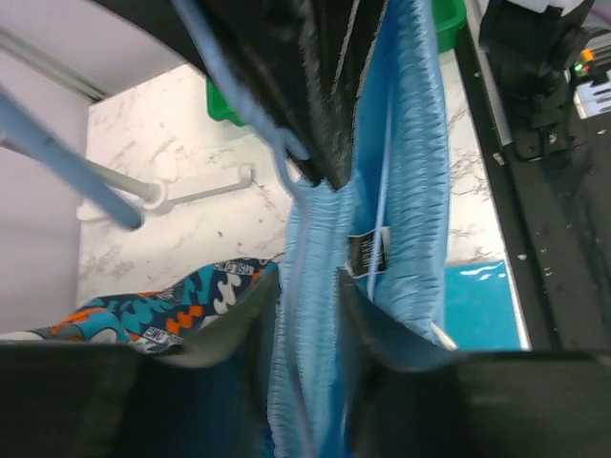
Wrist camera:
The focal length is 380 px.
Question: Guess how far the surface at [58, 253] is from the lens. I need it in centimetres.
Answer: about 67.4 cm

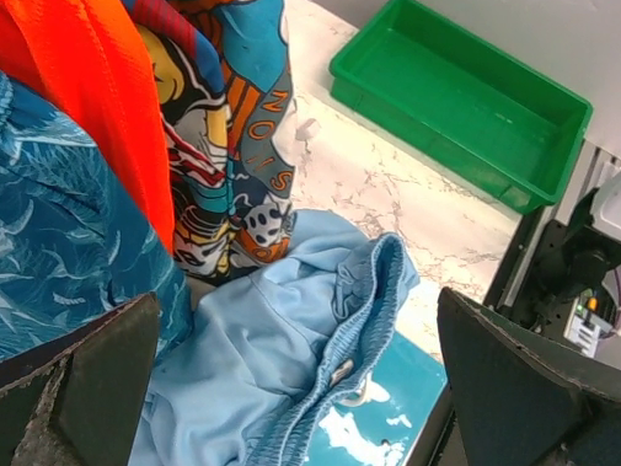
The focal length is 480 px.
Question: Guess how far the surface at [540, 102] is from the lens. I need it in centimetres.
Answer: about 80.7 cm

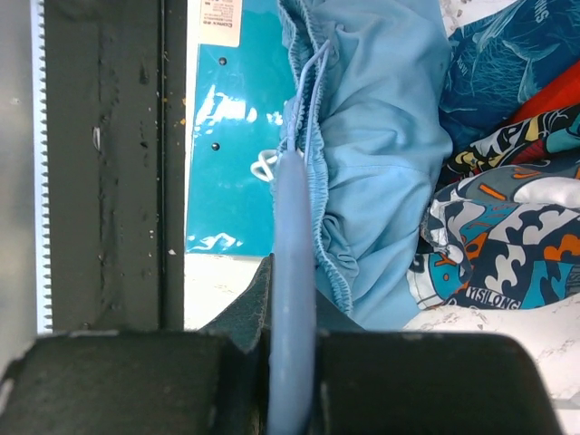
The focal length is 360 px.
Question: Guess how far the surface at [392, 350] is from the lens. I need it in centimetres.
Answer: about 3.4 cm

